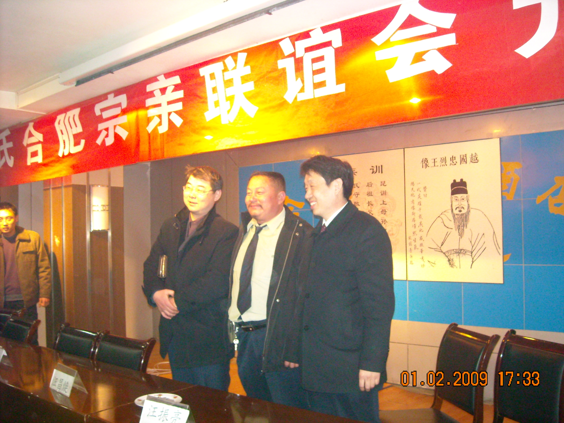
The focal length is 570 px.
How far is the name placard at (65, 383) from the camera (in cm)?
239.4
